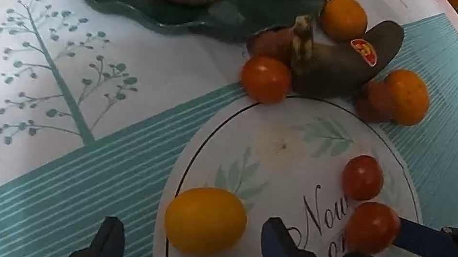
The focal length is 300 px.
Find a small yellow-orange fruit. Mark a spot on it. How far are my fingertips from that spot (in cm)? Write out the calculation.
Where the fingertips would meet: at (188, 226), depth ≈ 13.1 cm
Small yellow-orange fruit: at (204, 220), depth ≈ 12.0 cm
Forward = object depth − fingertip depth = 12.0 − 13.1 = -1.1 cm
Right of the fingertips ≈ 0.7 cm
Down from the fingertips ≈ -0.6 cm
Straight-line distance = √(forward² + right² + down²) = √((-1.1)² + 0.7² + (-0.6)²) = 1.4 cm
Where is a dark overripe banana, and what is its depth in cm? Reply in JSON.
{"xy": [344, 61], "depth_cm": 15.7}
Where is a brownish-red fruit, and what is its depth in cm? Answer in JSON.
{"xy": [372, 105], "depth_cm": 17.2}
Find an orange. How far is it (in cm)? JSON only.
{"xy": [344, 17], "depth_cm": 18.7}
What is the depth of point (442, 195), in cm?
19.0
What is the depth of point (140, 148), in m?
0.151
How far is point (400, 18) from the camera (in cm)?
26.5
